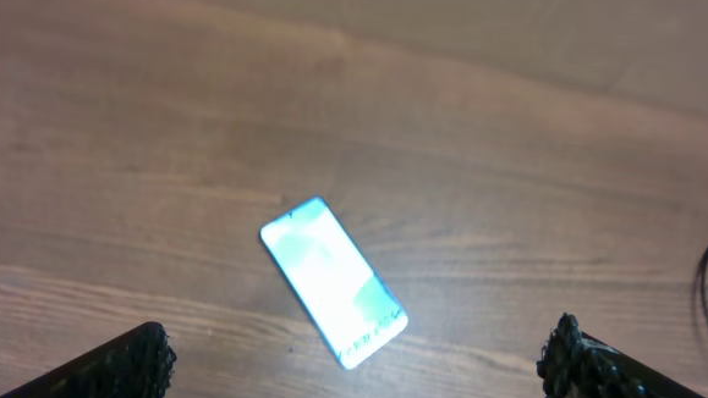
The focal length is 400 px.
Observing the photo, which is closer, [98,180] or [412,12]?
[98,180]

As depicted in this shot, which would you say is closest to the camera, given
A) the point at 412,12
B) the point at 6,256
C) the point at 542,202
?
the point at 6,256

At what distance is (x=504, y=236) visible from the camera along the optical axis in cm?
43.8

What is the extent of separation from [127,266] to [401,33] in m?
0.425

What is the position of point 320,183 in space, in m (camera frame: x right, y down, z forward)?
(-0.036, -0.017, 0.436)

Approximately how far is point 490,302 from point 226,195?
0.967ft

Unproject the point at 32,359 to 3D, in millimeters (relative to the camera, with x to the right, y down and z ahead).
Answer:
(-269, 135, 335)

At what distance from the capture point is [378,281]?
0.389 meters

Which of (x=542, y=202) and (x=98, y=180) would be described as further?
(x=542, y=202)

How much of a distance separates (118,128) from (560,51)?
21.41 inches

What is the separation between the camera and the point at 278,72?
491mm

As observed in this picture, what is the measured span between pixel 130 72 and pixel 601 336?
0.596 metres

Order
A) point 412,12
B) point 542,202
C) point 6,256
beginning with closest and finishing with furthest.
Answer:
point 6,256 → point 542,202 → point 412,12

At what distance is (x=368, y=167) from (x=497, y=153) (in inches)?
6.44

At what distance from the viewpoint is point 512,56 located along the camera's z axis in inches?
21.00

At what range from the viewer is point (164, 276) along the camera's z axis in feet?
1.229

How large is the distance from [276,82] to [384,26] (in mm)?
164

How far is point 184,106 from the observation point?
1.490 ft

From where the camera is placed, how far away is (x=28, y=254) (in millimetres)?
368

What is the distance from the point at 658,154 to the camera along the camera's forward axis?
51.8 cm

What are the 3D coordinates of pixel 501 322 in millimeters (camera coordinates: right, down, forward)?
(151, 126, 397)

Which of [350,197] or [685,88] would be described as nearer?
[350,197]

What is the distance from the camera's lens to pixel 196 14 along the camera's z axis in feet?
1.685
